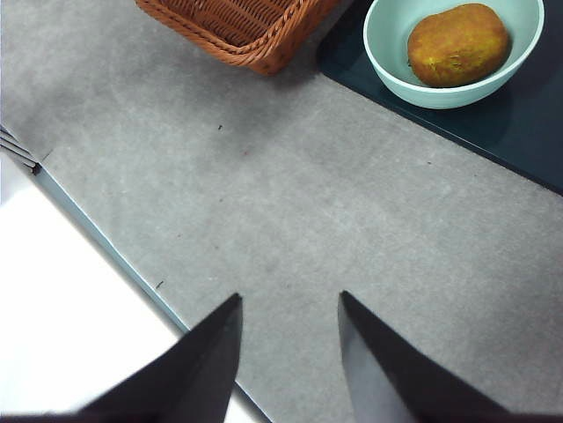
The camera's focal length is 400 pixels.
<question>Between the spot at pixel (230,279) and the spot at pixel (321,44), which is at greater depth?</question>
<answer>The spot at pixel (321,44), by depth.</answer>
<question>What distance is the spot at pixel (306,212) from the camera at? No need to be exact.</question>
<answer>It's 33 cm away.</answer>
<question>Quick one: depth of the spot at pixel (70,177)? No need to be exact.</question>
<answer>The depth is 42 cm.</answer>
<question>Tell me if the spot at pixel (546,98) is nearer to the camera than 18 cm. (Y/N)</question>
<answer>N</answer>
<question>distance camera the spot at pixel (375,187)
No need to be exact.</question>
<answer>32 cm from the camera.</answer>
